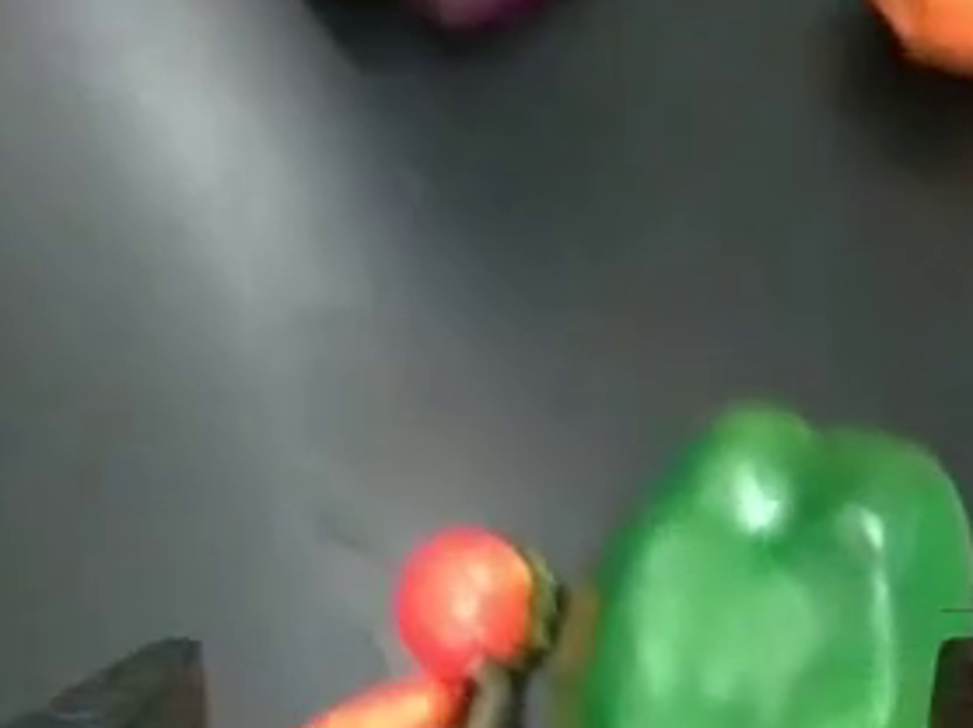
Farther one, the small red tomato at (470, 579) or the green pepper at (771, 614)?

the small red tomato

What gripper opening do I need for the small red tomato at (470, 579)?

3.0 cm

